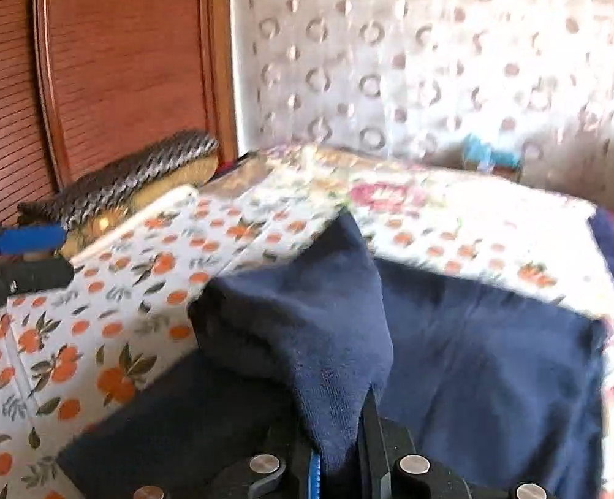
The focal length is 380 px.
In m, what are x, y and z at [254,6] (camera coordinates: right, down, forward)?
(-0.344, -1.494, 1.988)

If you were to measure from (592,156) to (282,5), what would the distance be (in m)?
1.968

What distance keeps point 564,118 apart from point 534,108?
18.0 cm

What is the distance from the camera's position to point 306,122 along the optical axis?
7.495 feet

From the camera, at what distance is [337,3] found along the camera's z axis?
183.1cm

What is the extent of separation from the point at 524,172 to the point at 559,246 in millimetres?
1090

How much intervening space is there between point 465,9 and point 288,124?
127.0 cm

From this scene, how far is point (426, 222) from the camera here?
1.129 metres

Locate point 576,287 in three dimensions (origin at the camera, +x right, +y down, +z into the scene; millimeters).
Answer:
(704, 80, 819)

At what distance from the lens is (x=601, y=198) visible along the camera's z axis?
174.2cm

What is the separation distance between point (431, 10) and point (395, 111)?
0.642 meters

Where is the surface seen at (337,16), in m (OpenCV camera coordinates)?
(0.141, -1.325, 1.876)

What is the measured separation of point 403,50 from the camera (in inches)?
72.92

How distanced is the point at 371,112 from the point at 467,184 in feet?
3.046

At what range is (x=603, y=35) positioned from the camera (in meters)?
1.322

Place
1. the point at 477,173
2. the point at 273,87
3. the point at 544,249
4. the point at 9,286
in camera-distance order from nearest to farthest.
the point at 9,286 < the point at 544,249 < the point at 477,173 < the point at 273,87

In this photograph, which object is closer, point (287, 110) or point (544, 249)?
point (544, 249)

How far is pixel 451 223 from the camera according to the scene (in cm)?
112.2

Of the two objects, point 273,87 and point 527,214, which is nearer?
point 527,214

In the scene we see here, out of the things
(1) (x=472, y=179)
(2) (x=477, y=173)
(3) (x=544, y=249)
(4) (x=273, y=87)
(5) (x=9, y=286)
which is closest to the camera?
(5) (x=9, y=286)

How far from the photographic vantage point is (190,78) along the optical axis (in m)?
1.229

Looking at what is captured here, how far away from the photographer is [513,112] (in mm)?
1787

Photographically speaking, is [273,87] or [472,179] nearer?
[472,179]
